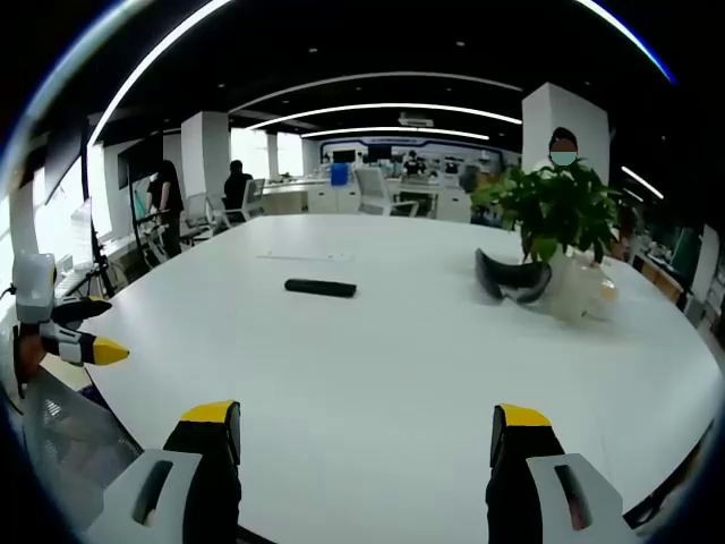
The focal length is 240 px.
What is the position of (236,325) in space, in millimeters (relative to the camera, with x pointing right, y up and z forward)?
(-221, -60, 368)

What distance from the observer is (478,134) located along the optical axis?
4.330 meters

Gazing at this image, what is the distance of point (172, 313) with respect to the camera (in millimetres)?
394

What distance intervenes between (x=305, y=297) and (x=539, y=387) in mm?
425

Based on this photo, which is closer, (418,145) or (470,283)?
(470,283)

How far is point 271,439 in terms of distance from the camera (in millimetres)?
200

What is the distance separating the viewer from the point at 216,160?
3.122m

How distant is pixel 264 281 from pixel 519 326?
0.531 m

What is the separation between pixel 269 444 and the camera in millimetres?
193

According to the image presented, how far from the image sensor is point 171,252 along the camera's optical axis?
176.3 centimetres

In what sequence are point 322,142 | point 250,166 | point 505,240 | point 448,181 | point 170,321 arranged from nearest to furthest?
point 170,321
point 505,240
point 448,181
point 250,166
point 322,142

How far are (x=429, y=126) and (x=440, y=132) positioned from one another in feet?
0.960

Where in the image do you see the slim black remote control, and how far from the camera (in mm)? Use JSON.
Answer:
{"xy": [321, 288], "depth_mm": 462}

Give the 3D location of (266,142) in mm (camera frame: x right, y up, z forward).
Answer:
(-2349, 3597, 4598)

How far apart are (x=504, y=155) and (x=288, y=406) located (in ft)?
20.364

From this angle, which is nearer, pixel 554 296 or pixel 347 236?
pixel 554 296

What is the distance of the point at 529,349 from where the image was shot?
0.302 meters

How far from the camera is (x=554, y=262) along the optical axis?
356 mm
